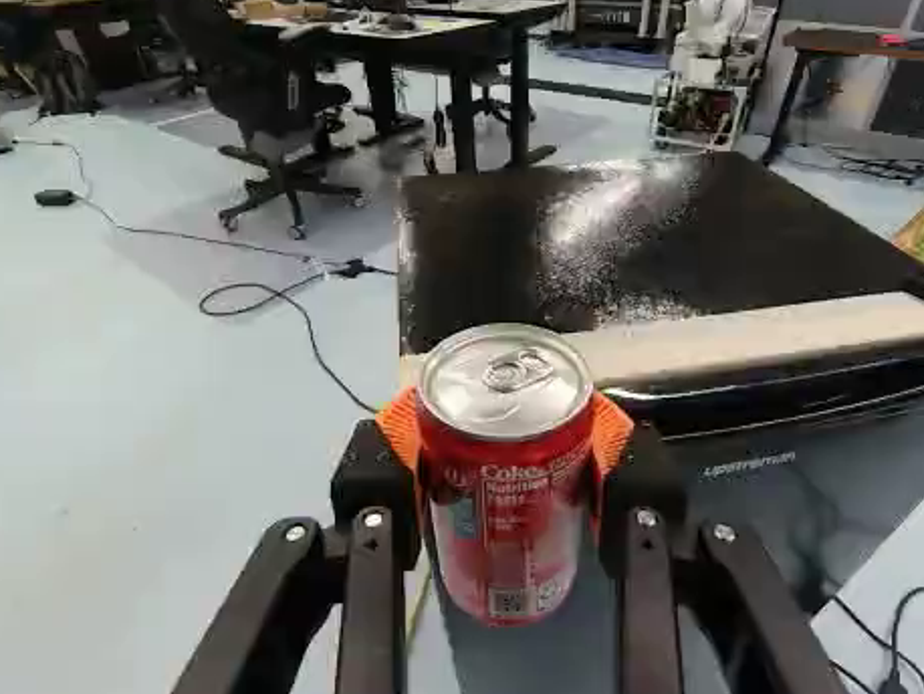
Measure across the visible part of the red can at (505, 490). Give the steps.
Physical size ≈ 11.2 cm
Opposite edges: (505, 325), (505, 624)
Apparent size = 624 - 325 = 299 px
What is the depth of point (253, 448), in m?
1.226
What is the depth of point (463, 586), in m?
0.178
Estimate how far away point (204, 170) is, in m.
2.726
